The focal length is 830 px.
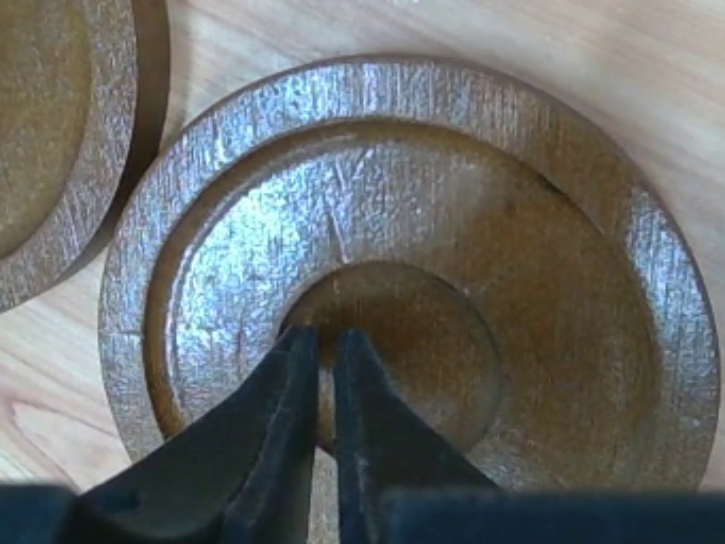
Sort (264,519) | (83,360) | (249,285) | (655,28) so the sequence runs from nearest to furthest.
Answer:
(264,519)
(655,28)
(249,285)
(83,360)

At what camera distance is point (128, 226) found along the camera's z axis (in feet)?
0.49

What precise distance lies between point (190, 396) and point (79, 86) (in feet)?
0.20

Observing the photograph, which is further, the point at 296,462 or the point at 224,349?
the point at 224,349

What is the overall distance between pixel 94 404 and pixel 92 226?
0.04 meters

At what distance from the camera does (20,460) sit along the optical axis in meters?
0.18

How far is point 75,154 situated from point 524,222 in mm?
80

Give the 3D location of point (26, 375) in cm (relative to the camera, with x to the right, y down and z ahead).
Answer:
(-7.2, 2.2, 17.7)

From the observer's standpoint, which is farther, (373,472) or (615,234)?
(615,234)

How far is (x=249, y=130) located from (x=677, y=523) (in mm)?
115

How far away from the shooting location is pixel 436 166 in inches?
5.32

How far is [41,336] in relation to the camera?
173 mm

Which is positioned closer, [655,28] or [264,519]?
[264,519]

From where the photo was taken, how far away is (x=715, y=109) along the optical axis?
0.13m

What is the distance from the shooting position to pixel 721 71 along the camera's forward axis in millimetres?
128

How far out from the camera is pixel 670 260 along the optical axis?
12.9 cm

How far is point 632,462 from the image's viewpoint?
0.459 feet

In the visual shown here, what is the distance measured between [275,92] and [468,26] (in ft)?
0.11

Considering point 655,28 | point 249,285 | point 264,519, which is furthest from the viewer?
point 249,285

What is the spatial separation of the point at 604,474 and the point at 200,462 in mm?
82

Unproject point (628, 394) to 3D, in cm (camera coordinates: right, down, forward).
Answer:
(4.4, 2.0, 13.7)

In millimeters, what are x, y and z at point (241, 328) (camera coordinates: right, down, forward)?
(-22, 10, 152)

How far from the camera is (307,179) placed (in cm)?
14.1
